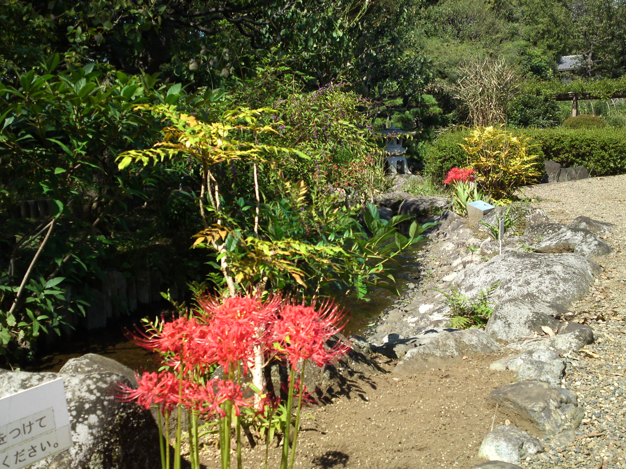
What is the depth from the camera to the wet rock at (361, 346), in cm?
360.0
